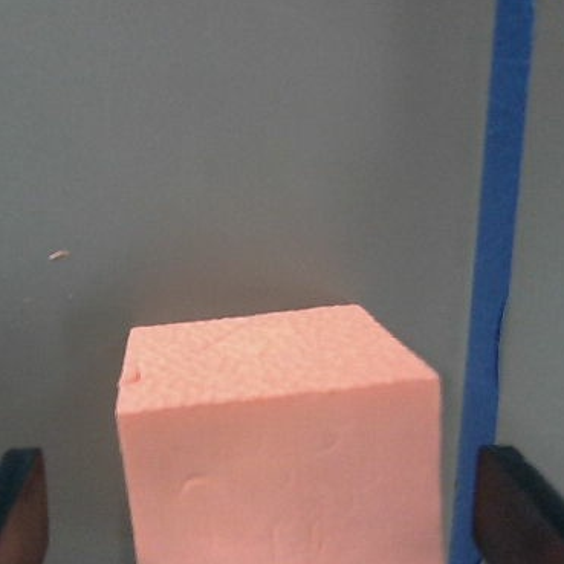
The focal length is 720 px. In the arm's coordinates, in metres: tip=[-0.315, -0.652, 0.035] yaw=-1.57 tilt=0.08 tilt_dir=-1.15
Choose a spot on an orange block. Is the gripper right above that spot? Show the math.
Orange block: at (280, 433)
Where the gripper would land: (258, 467)
Offset right in the image ≈ 0.000 m
Offset up in the image ≈ 0.019 m
Image right, in the arm's axes = (cos(yaw), sin(yaw)) = (cos(-1.57), sin(-1.57)) = (0.001, -1.000)
Image up, in the arm's axes = (-sin(yaw), cos(yaw)) = (1.000, 0.001)
Move = offset right × image right + offset up × image up = 0.000 × (0.001, -1.000) + 0.019 × (1.000, 0.001) = (0.019, 0.000) m
New position = tip + move = (-0.315, -0.652) + (0.019, 0.000) = (-0.296, -0.652) m
Length of the move = √(0.019² + 0.000²) = 0.019 m
Lined up (within 0.02 m)? 0.019 < 0.02, so yes
